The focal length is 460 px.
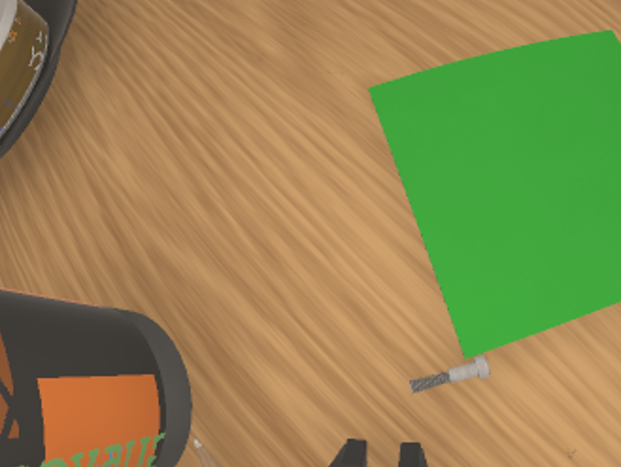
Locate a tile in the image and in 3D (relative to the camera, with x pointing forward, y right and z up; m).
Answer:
(542, 186), at (0.118, 0.065, 0.015)

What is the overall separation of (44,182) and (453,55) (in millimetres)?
174

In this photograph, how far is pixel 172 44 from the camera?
18.0cm

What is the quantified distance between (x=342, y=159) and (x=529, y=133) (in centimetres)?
5.7

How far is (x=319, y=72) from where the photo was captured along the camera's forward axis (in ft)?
0.504

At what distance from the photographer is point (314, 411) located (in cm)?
12.4

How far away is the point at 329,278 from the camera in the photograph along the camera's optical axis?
13.3 cm

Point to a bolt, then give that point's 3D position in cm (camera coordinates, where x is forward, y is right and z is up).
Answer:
[453,375], at (11.0, 3.7, -3.7)

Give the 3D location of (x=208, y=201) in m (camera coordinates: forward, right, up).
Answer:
(0.152, -0.034, 0.011)

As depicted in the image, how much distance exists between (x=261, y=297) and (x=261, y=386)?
0.026m

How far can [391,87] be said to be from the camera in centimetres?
13.9

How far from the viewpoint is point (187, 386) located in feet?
0.446

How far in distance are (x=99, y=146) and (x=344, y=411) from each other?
14.2 cm

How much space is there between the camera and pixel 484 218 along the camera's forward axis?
4.73 inches

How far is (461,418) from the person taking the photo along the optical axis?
111mm

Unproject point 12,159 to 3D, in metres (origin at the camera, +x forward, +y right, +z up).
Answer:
(0.198, -0.152, 0.042)
